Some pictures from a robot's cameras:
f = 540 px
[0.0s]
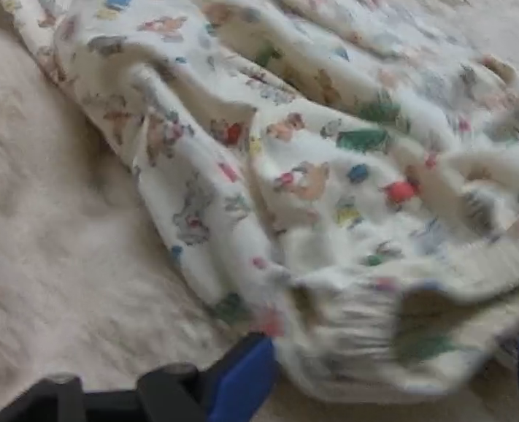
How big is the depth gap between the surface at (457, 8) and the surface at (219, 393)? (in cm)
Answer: 44 cm
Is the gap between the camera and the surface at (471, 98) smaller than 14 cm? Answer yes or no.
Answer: No
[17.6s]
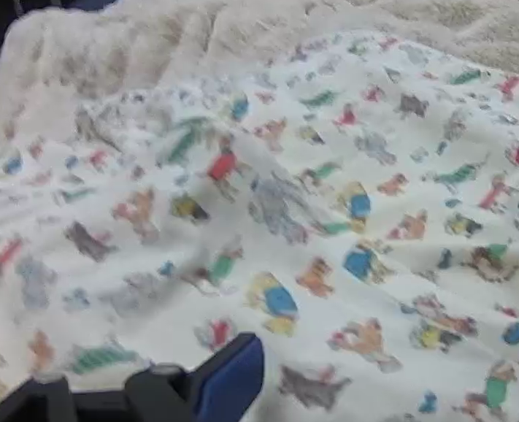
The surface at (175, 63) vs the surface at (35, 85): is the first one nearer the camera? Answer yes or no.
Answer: Yes
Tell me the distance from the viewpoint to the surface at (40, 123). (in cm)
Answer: 74 cm
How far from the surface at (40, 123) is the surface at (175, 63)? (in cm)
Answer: 22 cm
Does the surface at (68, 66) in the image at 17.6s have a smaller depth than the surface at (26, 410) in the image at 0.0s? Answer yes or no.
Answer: No
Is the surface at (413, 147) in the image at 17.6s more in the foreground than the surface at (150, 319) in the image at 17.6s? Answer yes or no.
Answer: No
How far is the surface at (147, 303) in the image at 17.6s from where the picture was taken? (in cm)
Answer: 18 cm
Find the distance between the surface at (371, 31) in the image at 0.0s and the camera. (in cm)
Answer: 38 cm
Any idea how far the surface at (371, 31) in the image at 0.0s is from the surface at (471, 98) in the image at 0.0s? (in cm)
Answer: 11 cm
